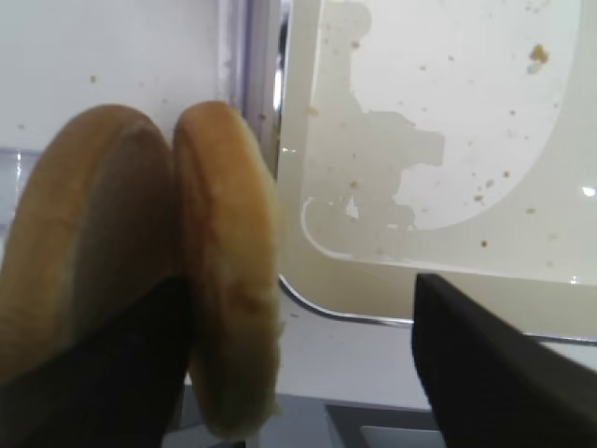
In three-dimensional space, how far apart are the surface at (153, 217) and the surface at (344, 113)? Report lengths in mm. 73 mm
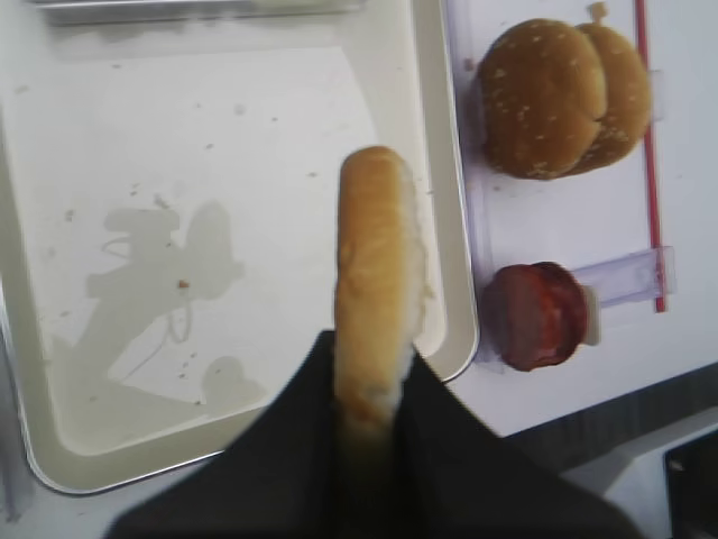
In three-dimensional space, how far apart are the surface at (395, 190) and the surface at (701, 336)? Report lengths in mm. 453 mm
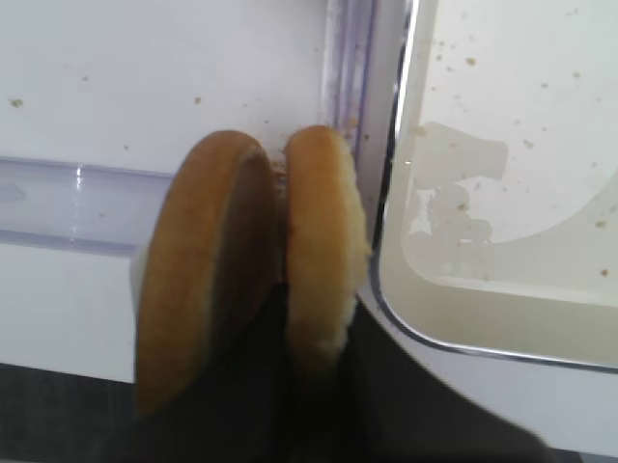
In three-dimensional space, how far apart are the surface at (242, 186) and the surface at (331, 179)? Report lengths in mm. 18 mm
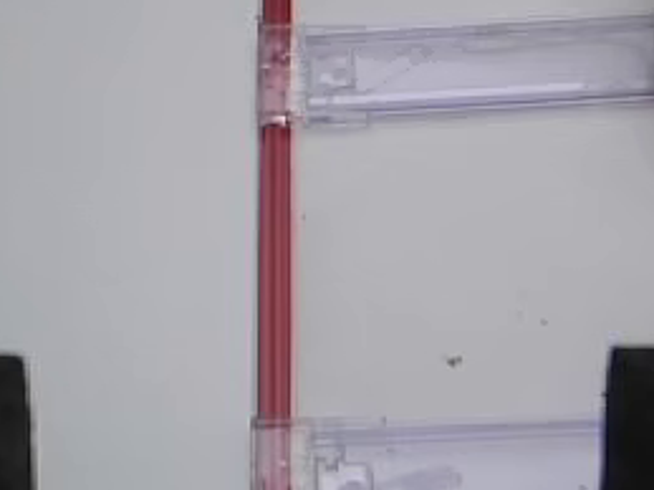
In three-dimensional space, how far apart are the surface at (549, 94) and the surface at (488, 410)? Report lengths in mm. 109 mm
